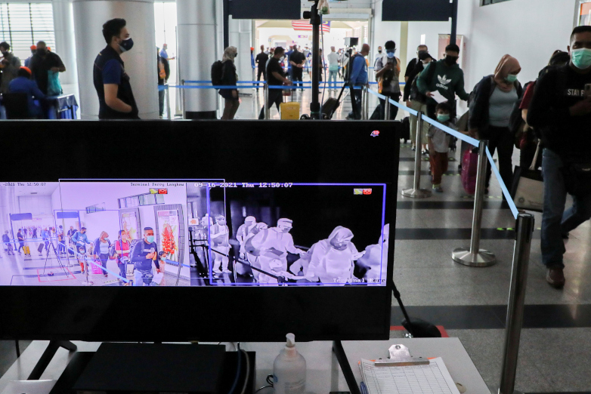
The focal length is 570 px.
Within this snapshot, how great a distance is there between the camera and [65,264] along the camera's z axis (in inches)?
55.9

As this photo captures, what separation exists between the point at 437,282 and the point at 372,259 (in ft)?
9.57

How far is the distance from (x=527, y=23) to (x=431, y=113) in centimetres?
300

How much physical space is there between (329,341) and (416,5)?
39.0 ft

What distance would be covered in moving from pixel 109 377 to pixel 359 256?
2.15ft

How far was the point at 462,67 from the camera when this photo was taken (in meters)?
12.4

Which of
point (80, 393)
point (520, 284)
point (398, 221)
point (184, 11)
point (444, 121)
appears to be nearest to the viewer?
point (80, 393)

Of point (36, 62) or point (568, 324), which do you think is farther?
point (36, 62)

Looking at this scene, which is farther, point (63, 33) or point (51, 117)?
point (63, 33)

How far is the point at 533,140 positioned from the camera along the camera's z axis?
18.1 ft

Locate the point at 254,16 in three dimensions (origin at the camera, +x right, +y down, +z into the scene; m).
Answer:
(-0.97, -4.28, 13.47)

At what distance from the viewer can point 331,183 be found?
4.46 ft

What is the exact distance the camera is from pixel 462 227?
18.0ft

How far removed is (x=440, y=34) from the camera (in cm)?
1326

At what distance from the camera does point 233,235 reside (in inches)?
54.2

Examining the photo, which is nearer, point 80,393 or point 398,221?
point 80,393

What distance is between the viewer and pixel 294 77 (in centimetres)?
1729

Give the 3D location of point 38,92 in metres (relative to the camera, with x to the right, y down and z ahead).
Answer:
(-4.20, -1.71, 9.43)

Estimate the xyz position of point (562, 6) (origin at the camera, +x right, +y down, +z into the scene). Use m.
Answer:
(3.76, -2.69, 7.89)

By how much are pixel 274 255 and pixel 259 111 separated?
14.5 m

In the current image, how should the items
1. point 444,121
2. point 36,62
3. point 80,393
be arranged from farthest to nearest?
point 36,62, point 444,121, point 80,393

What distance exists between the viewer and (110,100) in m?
4.50

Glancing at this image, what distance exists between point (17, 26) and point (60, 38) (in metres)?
5.91
